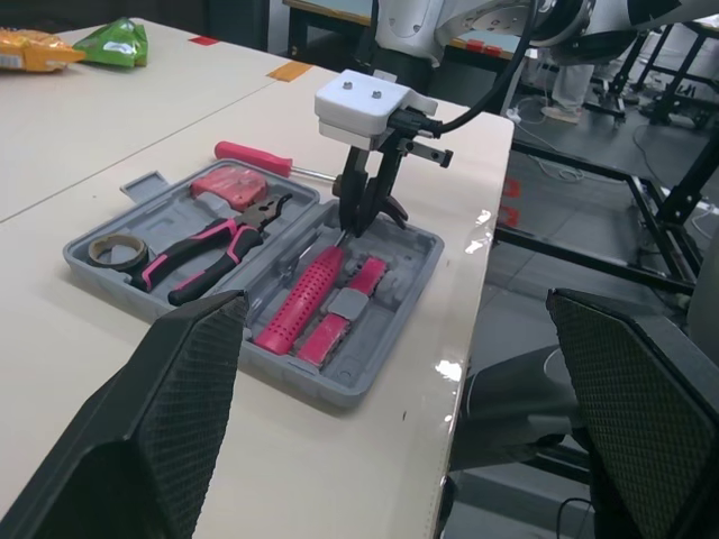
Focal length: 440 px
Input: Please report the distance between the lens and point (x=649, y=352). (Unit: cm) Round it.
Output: Close to 7 centimetres.
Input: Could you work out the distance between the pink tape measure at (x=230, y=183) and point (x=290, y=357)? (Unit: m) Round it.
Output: My estimate is 0.21 metres.
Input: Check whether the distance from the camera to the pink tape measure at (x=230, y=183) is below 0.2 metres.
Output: No
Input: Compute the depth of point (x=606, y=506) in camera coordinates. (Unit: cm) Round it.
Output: That's 8 centimetres.
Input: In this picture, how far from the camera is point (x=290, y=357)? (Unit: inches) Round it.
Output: Depth: 11 inches.
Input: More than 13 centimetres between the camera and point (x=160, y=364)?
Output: No
